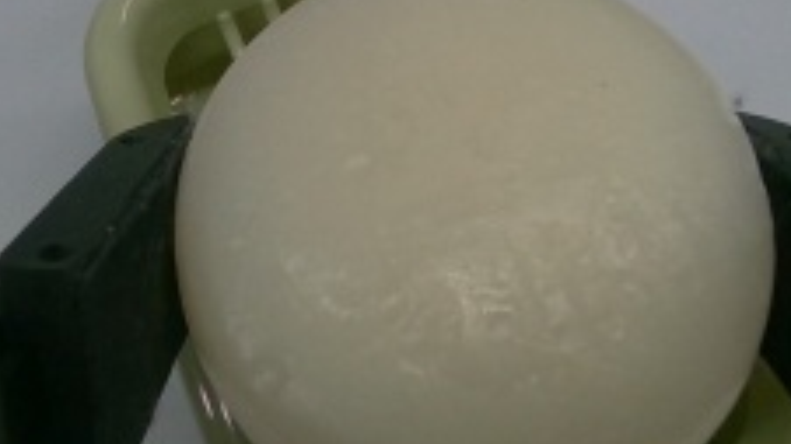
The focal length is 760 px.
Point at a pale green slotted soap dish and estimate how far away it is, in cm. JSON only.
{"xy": [162, 43], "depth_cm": 13.4}
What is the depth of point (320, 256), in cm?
7.2
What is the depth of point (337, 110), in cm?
7.9
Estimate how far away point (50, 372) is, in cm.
6.7
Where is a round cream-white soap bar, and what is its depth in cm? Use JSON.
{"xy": [474, 260], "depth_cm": 7.0}
